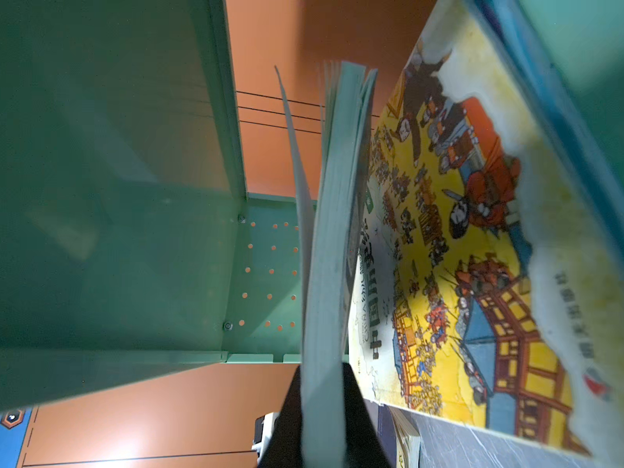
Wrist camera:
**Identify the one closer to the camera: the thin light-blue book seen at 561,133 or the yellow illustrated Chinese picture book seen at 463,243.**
The thin light-blue book.

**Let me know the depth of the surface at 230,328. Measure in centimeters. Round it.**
Approx. 31 cm.

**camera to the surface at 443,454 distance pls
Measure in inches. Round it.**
Approx. 13 in.

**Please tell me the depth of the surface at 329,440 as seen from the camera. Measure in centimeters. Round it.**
Approx. 7 cm.

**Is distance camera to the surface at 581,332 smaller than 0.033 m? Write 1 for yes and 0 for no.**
0

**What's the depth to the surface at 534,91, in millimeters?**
Approx. 91 mm.

